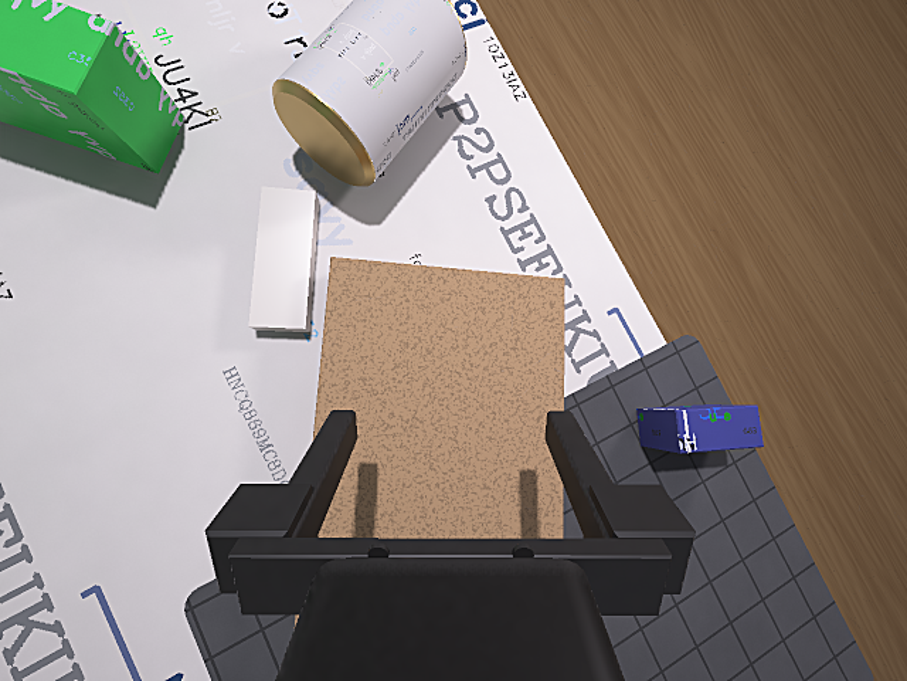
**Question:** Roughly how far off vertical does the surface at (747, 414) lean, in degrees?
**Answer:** roughly 89 degrees

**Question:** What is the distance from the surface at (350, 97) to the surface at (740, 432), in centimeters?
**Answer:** roughly 30.4 cm

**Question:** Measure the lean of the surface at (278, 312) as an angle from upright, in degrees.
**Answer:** roughly 90 degrees

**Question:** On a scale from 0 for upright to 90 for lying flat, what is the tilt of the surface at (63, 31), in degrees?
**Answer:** roughly 90 degrees

